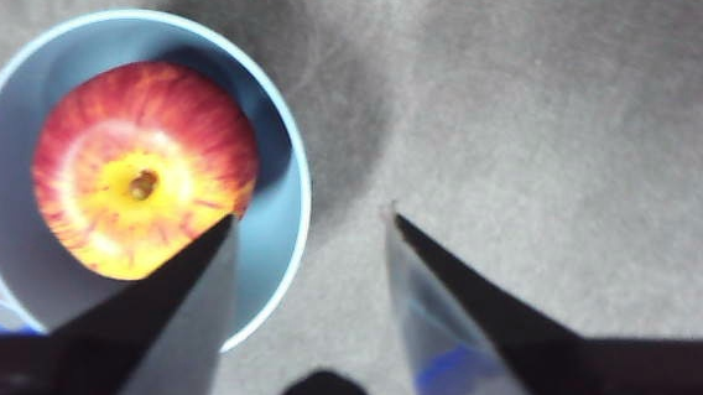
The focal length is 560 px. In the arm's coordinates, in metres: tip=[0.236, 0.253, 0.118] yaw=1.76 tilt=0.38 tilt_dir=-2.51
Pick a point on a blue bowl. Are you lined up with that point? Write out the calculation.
Blue bowl: at (43, 282)
Spot straight below the gripper: (361, 185)
Gap right in the image ≈ -0.113 m
Gap up in the image ≈ -0.034 m
Image right, in the arm's axes = (cos(yaw), sin(yaw)) = (cos(1.76), sin(1.76)) = (-0.188, 0.982)
Image up, in the arm's axes = (-sin(yaw), cos(yaw)) = (-0.982, -0.188)
Move = gap right · image right + gap up · image up = -0.113 · (-0.188, 0.982) + (-0.034) · (-0.982, -0.188) = (0.055, -0.105) m
New position = tip + move = (0.236, 0.253) + (0.055, -0.105) = (0.291, 0.148) m
Distance to move = √(0.055² + (-0.105)²) = 0.119 m
Lined up (within 0.02 m)? 0.119 ≥ 0.02, so no
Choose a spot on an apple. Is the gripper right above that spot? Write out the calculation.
Apple: at (146, 159)
Spot straight below the gripper: (361, 185)
Gap right in the image ≈ -0.063 m
Gap up in the image ≈ 0.015 m
Image right, in the arm's axes = (cos(yaw), sin(yaw)) = (cos(1.76), sin(1.76)) = (-0.188, 0.982)
Image up, in the arm's axes = (-sin(yaw), cos(yaw)) = (-0.982, -0.188)
Move = gap right · image right + gap up · image up = -0.063 · (-0.188, 0.982) + 0.015 · (-0.982, -0.188) = (-0.003, -0.065) m
New position = tip + move = (0.236, 0.253) + (-0.003, -0.065) = (0.233, 0.188) m
Distance to move = √((-0.003)² + (-0.065)²) = 0.065 m
Lined up (within 0.02 m)? 0.065 ≥ 0.02, so no
